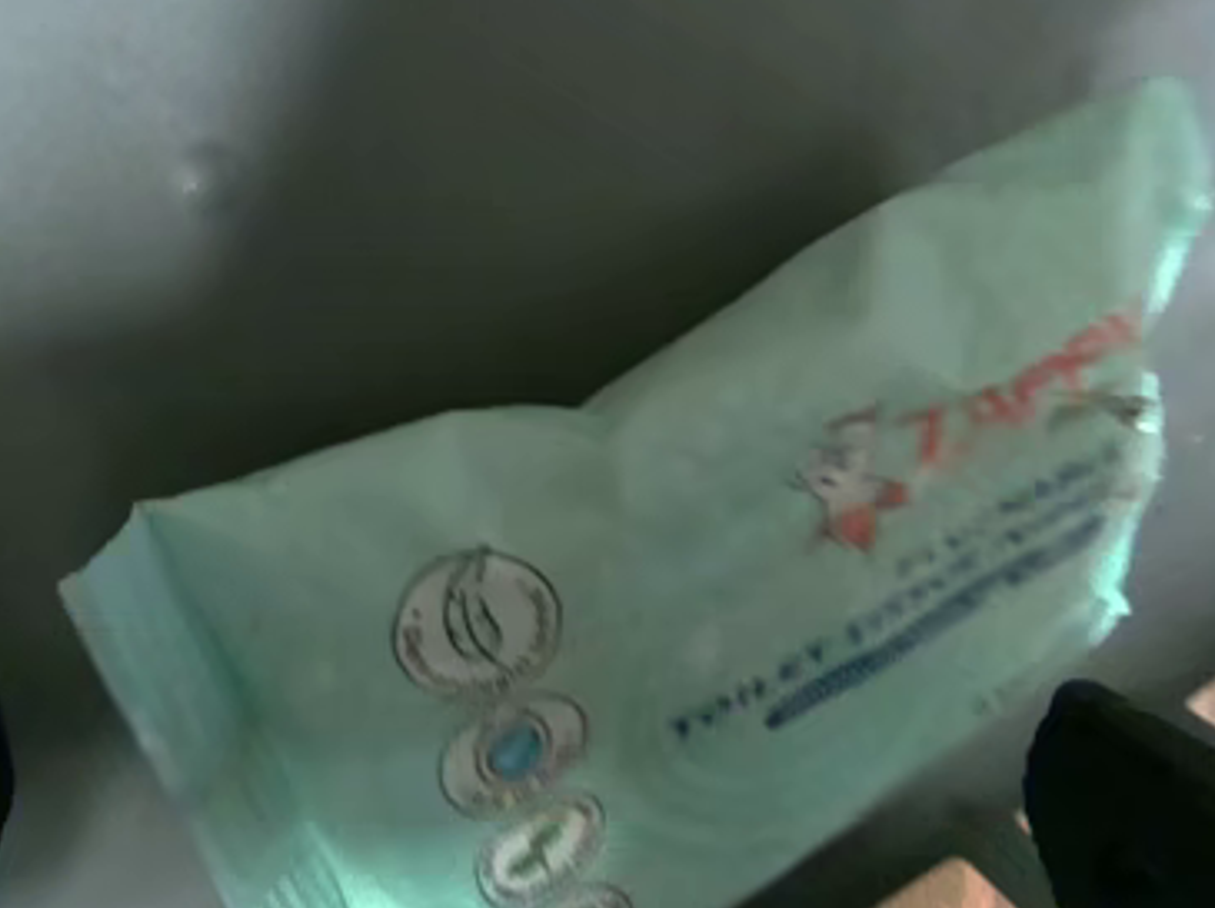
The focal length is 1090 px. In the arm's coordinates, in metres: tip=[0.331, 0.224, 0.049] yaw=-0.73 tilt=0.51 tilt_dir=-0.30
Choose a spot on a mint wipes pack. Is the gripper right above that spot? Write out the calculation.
Mint wipes pack: pixel (537, 656)
Spot straight below the gripper: (498, 738)
Error right in the image ≈ 0.003 m
Error up in the image ≈ 0.008 m
Image right, in the arm's axes = (cos(yaw), sin(yaw)) = (cos(-0.73), sin(-0.73)) = (0.745, -0.667)
Image up, in the arm's axes = (-sin(yaw), cos(yaw)) = (0.667, 0.745)
Move = error right × image right + error up × image up = 0.003 × (0.745, -0.667) + 0.008 × (0.667, 0.745) = (0.008, 0.004) m
Target = tip + move = (0.331, 0.224) + (0.008, 0.004) = (0.339, 0.228) m
Distance to move = √(0.008² + 0.004²) = 0.009 m
Lined up (within 0.02 m)? 0.009 < 0.02, so yes
